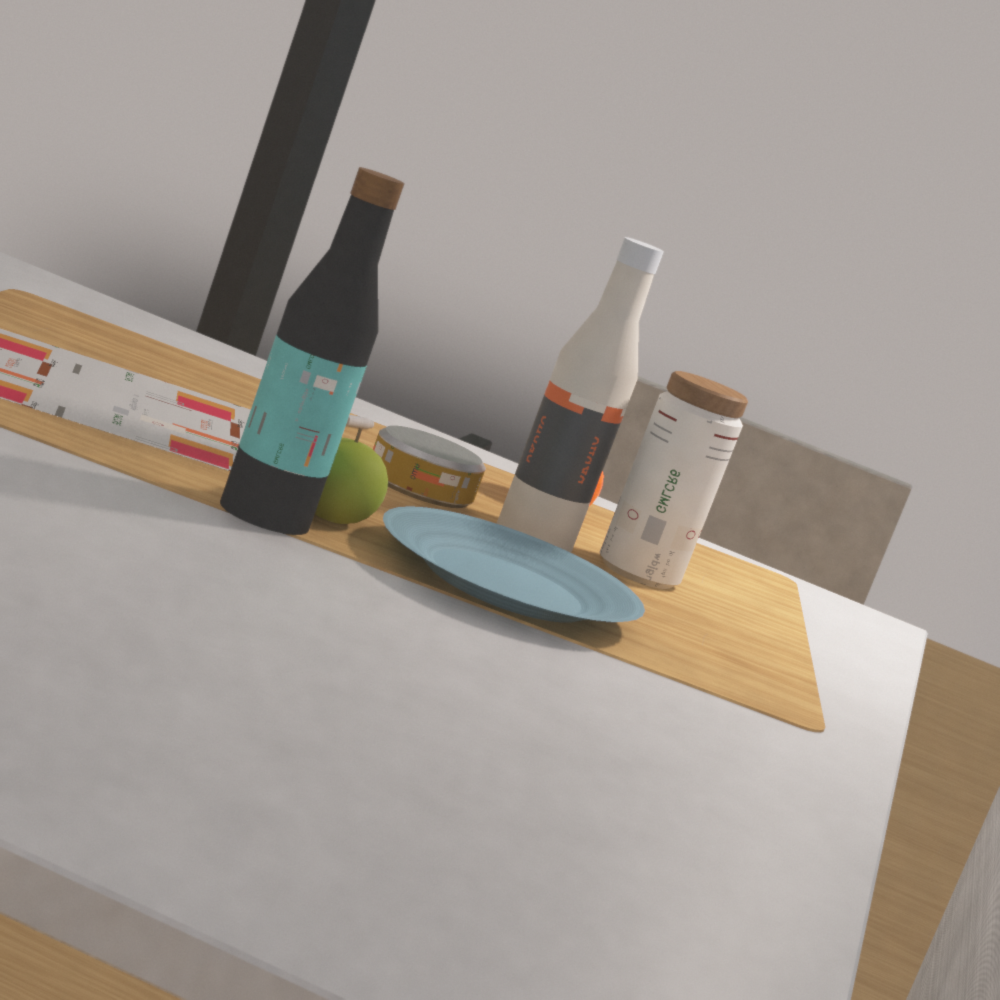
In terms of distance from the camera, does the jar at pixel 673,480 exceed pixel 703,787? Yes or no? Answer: yes
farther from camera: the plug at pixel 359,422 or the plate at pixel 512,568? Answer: plug
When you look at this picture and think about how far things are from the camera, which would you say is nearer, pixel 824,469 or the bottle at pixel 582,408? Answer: bottle at pixel 582,408
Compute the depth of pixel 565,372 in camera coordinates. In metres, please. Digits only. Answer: 1.52
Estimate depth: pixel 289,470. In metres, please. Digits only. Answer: 1.31
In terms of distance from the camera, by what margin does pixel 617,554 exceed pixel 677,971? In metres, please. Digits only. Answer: 0.64
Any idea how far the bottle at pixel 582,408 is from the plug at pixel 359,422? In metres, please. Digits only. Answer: 0.26
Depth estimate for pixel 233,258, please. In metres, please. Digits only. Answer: 4.58
